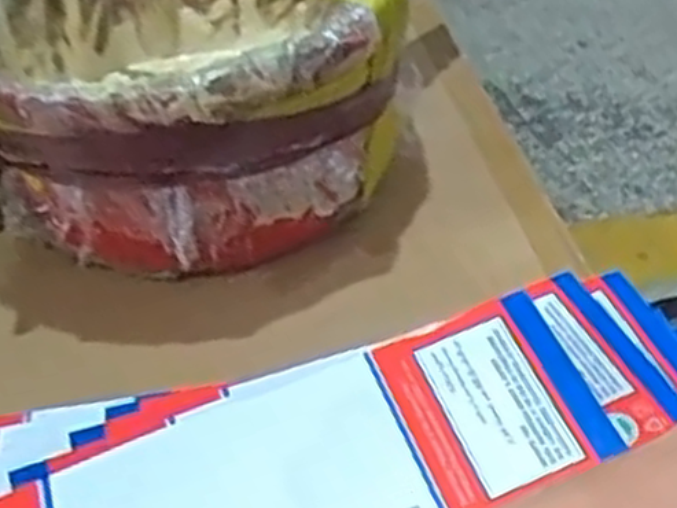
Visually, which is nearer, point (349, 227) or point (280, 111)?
point (280, 111)

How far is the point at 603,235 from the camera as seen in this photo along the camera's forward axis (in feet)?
5.652

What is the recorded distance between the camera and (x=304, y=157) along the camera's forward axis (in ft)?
1.328

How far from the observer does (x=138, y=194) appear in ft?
1.290

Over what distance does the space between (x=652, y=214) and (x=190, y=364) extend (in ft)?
4.880

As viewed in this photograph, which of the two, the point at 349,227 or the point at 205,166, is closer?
the point at 205,166

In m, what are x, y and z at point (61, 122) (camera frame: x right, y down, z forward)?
(-0.092, -0.044, 0.372)

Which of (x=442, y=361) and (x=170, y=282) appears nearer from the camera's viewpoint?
(x=442, y=361)

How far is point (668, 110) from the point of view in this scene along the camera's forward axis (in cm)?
202.0

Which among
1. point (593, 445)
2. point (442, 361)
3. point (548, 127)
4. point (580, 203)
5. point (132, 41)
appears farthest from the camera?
point (548, 127)

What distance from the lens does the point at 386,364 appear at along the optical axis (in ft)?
1.053

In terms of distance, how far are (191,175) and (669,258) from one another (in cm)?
145.9

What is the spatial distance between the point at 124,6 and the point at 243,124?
183mm

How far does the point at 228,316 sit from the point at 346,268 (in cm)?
5.2

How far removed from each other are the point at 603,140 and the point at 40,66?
5.237 feet

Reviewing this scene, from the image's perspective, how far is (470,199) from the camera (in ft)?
1.533

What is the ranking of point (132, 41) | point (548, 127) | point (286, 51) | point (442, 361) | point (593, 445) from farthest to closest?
point (548, 127), point (132, 41), point (286, 51), point (442, 361), point (593, 445)

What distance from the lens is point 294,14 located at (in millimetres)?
518

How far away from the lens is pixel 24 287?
43.5cm

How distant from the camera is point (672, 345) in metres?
0.371

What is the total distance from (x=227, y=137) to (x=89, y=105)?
0.150 feet

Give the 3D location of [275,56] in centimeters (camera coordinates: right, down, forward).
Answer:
(-2.1, -6.7, 36.9)

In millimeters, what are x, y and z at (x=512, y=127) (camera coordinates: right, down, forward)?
(341, -250, 2037)
